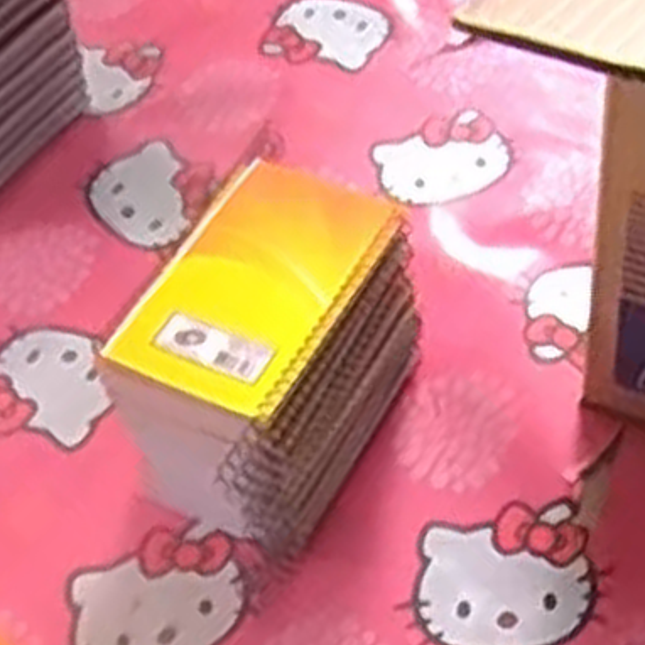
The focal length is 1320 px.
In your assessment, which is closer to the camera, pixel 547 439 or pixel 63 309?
pixel 547 439

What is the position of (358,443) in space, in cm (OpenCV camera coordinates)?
(1.8, 6.0, 66.0)

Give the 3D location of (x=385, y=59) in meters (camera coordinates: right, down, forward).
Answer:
(0.041, -0.171, 0.857)

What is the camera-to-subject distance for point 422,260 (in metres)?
0.736

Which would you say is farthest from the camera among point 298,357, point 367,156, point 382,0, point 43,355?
point 382,0

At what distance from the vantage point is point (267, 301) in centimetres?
57.0

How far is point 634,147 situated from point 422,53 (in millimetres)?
352

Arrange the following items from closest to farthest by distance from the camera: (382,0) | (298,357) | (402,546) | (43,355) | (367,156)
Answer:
(298,357)
(402,546)
(43,355)
(367,156)
(382,0)

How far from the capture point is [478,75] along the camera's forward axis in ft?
2.742

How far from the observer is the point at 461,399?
674mm

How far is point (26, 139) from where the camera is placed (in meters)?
0.805

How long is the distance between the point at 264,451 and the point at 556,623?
0.156 meters

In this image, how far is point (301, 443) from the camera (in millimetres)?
590

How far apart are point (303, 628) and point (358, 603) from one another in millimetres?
28

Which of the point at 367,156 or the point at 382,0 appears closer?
the point at 367,156

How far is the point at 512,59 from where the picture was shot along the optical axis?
2.762 ft

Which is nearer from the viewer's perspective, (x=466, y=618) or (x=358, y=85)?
(x=466, y=618)

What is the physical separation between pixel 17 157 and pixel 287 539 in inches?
12.46

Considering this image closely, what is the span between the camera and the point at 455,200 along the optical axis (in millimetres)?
767

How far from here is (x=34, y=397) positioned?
701mm

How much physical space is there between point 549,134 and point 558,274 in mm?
118

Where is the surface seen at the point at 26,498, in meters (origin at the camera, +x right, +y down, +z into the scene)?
(-0.146, 0.087, 0.662)

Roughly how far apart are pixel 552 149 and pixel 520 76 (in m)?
0.071
